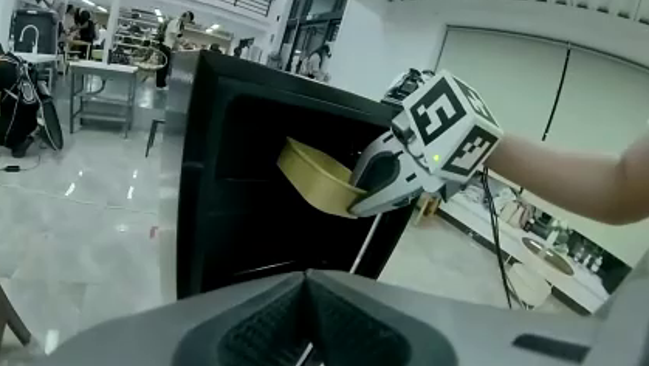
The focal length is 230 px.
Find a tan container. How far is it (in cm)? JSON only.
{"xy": [316, 176], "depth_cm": 28.8}
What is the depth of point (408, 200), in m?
0.261
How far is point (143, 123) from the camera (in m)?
2.740
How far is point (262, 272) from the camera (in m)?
0.491
